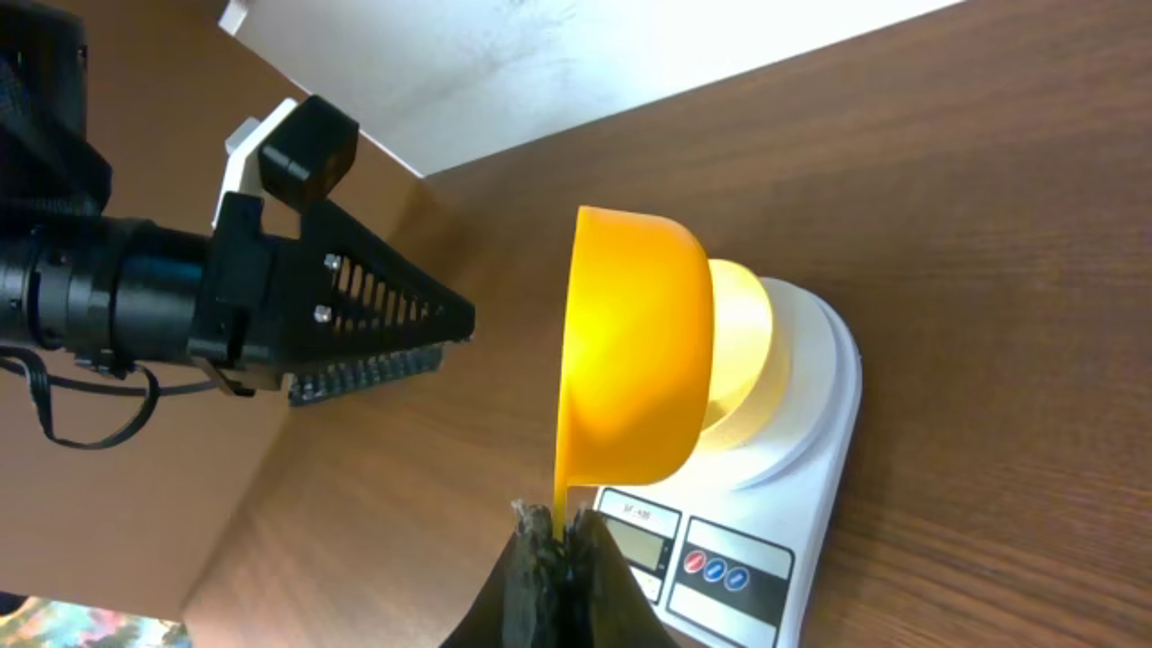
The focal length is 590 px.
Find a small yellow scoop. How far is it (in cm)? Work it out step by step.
Pixel: (638, 321)
Edge pixels: (563, 370), (708, 380)
Size in the image = √((708 - 563)² + (380 - 370)²) = 145 px
Physical size ≈ 2.6 cm
Depth = focal length × physical size / size in the image = 590 × 2.6 / 145 = 10.6 cm
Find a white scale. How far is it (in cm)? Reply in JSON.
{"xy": [717, 530], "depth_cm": 33.3}
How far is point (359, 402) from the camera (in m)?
0.79
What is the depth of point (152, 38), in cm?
83.2
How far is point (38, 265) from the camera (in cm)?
20.6
